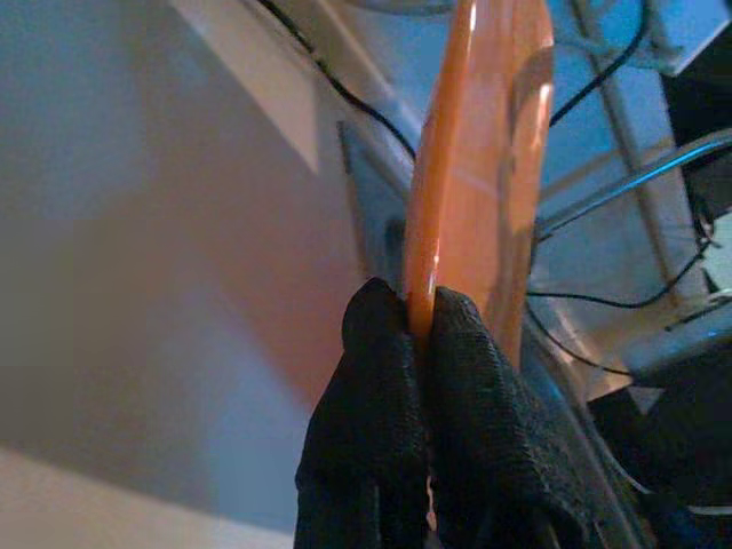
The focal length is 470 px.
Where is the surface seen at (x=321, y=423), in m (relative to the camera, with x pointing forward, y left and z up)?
(0.064, 0.006, -0.020)

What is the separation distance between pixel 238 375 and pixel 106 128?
8.8cm

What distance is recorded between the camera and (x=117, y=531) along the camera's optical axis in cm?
9.7

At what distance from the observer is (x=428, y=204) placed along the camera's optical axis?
0.280ft

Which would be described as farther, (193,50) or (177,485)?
(193,50)

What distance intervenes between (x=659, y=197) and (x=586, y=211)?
4.87 inches

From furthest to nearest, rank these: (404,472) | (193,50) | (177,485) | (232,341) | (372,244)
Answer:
(372,244) → (193,50) → (232,341) → (177,485) → (404,472)

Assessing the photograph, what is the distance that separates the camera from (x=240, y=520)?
12.1 centimetres

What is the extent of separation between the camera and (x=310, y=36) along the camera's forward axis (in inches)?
14.29

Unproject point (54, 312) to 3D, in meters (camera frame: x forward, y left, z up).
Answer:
(0.106, 0.072, -0.008)

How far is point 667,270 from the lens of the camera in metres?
0.622

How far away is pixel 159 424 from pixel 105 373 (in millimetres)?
18

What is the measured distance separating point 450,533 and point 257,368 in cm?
9.9

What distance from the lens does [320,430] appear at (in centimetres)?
6.3

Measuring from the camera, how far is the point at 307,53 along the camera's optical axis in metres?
0.349

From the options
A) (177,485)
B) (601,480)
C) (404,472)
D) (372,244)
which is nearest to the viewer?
(404,472)

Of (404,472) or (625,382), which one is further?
(625,382)

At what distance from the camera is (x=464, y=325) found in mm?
76

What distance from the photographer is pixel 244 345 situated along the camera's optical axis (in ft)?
0.491

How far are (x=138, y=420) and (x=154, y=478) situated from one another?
1.4cm

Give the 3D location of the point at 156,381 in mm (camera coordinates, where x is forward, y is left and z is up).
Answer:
(118, 54, -27)

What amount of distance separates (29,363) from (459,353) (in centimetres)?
8.9
